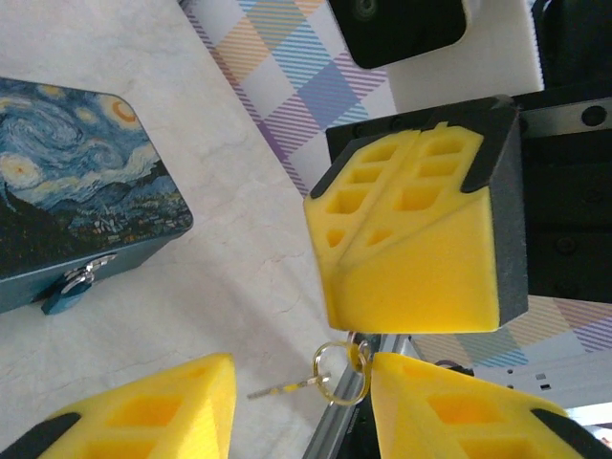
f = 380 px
How far off is the spot at (28,304) from whoever took this picture? Round it. Reply in plain English. -> The depth is 0.25 m.
Camera-to-starry tin @ (87,183) range? Round it. Reply in plain English. -> Somewhere near 0.24 m.
Are the camera and the padlock @ (66,292) less than 0.1 m apart? -> No.
Distance from the key @ (288,387) to the padlock @ (66,292)? Round it. Reply in plain English. -> That's roughly 0.23 m.
How far back from the lens is the spot at (170,393)? Round it. Reply in plain English. -> About 0.07 m from the camera.
The spot at (347,194) is how far from the camera? Round it. Reply in plain English. -> Roughly 0.10 m.
Is the spot at (382,104) more remote from the camera than the key @ (288,387)? -> Yes.
